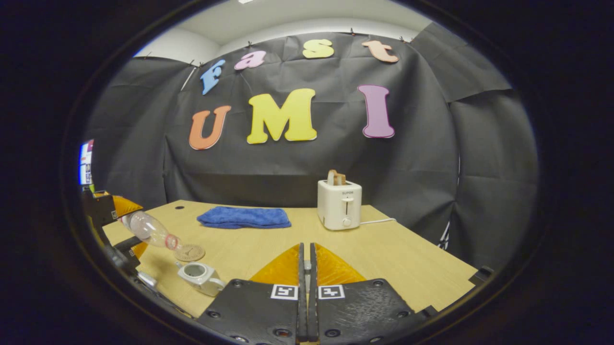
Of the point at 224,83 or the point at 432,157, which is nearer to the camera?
the point at 432,157

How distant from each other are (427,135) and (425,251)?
1.798 feet

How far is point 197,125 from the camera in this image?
2.438ft

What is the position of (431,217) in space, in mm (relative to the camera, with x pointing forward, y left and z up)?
(520, -569, -220)

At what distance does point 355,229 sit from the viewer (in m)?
0.463

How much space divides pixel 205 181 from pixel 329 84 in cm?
88.8

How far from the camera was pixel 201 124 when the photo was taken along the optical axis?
74.2cm

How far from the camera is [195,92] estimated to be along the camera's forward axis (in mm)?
769

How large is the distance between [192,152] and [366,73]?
111.1 cm

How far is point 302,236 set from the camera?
43.9 centimetres

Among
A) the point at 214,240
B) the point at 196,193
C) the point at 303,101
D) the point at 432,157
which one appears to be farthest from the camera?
the point at 196,193

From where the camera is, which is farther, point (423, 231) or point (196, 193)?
point (196, 193)

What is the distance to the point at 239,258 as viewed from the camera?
0.301m

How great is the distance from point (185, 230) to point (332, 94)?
90.1cm

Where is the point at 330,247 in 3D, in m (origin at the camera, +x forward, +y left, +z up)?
(0.368, -0.060, -0.217)

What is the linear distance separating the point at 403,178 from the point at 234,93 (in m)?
1.060

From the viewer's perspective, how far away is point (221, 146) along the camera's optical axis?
72.9 cm

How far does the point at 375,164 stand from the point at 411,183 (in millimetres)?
194

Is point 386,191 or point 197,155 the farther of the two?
point 197,155

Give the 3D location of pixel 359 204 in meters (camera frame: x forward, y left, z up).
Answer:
(0.460, -0.160, -0.102)

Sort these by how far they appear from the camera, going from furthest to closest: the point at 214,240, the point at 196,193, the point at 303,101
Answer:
the point at 196,193
the point at 303,101
the point at 214,240

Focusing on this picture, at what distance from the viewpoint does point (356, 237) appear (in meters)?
0.407

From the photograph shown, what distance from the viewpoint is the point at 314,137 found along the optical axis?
2.218 ft
